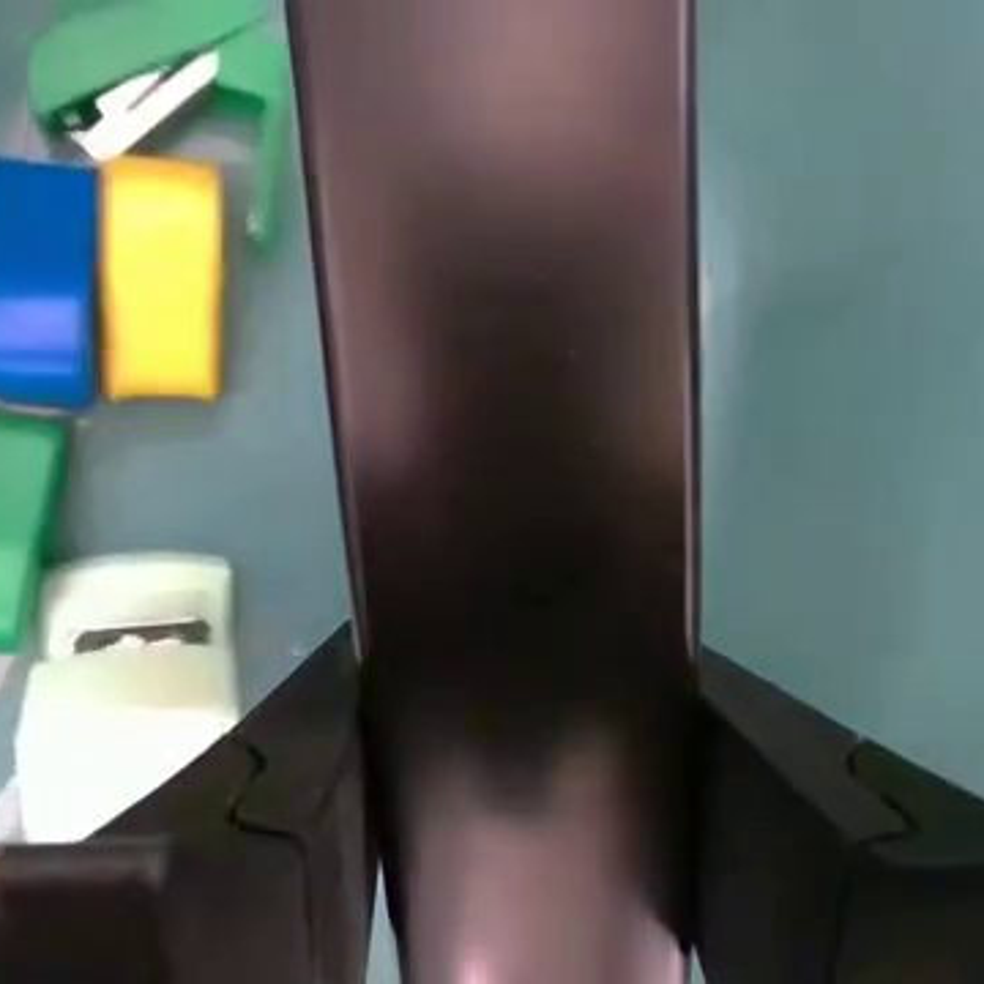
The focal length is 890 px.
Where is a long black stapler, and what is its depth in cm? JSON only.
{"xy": [504, 411], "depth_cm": 7.0}
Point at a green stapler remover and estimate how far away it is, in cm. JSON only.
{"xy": [162, 80], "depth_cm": 15.6}
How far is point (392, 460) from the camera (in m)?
0.072
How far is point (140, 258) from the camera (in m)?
0.149
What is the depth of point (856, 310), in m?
0.209
